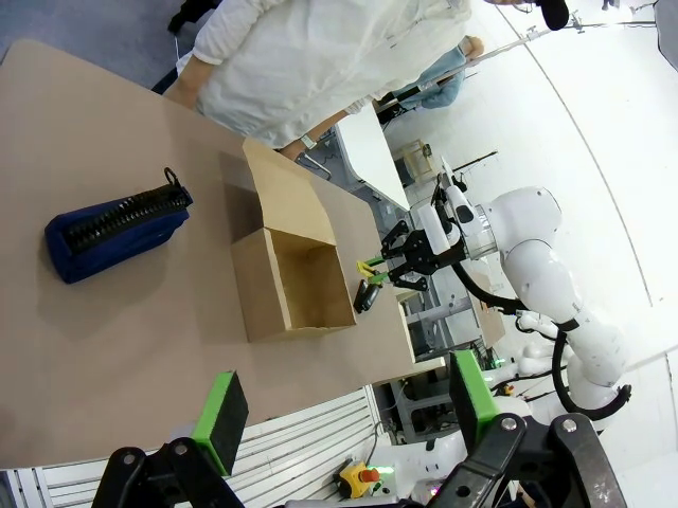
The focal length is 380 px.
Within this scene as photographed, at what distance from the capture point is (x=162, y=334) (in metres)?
0.492

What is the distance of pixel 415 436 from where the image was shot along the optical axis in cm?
261.7

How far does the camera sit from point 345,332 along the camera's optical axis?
0.921m

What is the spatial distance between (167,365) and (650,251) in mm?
4451

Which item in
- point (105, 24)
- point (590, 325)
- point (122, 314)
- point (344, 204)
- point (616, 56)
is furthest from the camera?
point (616, 56)

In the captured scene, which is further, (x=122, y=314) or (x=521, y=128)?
(x=521, y=128)

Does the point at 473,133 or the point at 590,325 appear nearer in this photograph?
the point at 590,325

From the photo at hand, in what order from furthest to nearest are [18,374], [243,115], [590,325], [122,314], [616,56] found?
[616,56] → [243,115] → [590,325] → [122,314] → [18,374]

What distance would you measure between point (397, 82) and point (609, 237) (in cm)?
378.8

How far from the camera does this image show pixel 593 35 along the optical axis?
3.498 metres

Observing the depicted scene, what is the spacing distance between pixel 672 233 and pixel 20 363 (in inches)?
188.13

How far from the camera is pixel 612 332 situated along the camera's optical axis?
58.3 centimetres

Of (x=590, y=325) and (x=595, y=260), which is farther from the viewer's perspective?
(x=595, y=260)

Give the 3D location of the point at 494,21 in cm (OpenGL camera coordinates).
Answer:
(201.7, 313.0, -407.8)

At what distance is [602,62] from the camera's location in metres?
3.468

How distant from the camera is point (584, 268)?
3560 millimetres

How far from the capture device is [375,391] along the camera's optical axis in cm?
265.3

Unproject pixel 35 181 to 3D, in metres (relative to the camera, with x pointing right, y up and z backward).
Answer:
(-0.393, 0.101, -0.377)

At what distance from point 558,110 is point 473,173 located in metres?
1.343

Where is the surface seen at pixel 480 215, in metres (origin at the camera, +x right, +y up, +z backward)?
(0.227, 0.072, -0.591)

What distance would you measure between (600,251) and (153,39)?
436.2 centimetres

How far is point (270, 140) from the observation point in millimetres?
934

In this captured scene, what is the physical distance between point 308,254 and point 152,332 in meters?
0.438
